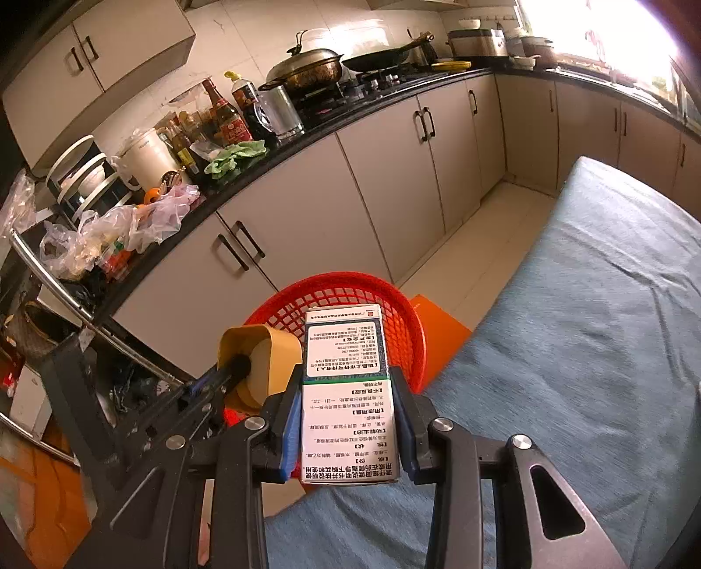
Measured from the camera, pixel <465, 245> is 1217 mm away.
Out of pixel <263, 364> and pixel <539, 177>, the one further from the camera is pixel <539, 177>.
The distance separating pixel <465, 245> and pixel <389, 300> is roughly 1149 mm.
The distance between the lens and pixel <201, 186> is 623 mm.
